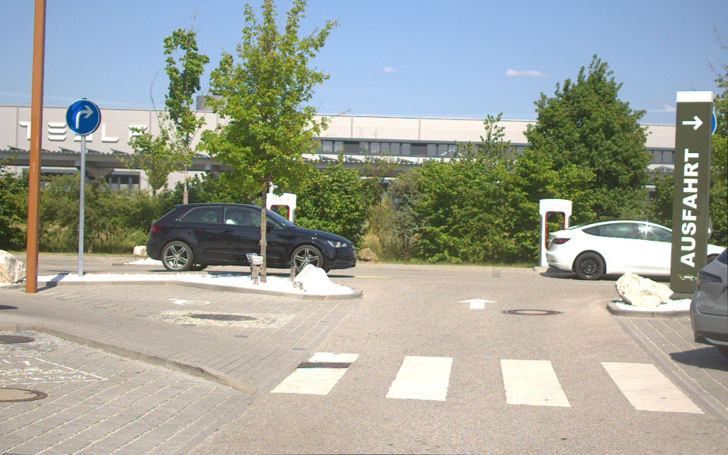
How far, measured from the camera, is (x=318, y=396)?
10793 millimetres

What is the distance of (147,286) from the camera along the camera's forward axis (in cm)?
2146

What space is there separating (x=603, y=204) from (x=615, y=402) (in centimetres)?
2529

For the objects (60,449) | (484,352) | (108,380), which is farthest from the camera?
(484,352)

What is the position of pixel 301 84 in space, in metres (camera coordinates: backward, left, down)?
(-21.26, 0.98, -2.25)

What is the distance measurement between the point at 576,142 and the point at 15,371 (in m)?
27.5

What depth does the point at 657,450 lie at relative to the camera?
27.5 ft

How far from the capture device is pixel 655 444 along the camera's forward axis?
28.2 feet

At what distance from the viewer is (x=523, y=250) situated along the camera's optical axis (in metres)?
35.0

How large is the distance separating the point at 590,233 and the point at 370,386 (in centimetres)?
1975

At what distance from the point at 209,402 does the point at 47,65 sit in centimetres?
1005

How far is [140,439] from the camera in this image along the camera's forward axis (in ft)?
28.6

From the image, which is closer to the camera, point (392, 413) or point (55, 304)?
point (392, 413)

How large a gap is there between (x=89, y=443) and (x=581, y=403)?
4053 millimetres

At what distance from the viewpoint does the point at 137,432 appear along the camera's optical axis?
900 cm

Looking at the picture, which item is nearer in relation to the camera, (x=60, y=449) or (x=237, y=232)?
(x=60, y=449)

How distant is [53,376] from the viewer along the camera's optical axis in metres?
11.3

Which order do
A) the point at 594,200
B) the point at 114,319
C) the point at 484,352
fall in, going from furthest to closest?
the point at 594,200 > the point at 114,319 > the point at 484,352

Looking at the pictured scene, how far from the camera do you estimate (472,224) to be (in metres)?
35.3

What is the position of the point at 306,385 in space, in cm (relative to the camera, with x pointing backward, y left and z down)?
(-1150, 48, 143)

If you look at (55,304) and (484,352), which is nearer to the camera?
(484,352)

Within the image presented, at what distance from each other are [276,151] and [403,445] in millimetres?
13523

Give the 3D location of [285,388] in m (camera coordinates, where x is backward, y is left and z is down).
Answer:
(-11.19, 0.65, 1.42)
